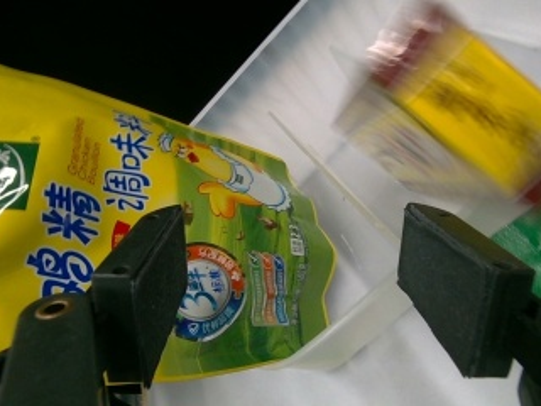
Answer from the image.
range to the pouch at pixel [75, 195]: 14.8 centimetres
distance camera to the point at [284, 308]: 18.0 centimetres
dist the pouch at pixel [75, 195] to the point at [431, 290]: 13.5 centimetres
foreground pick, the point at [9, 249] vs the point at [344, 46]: the point at [9, 249]
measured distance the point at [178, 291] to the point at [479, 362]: 6.8 centimetres
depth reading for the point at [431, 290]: 8.8 centimetres
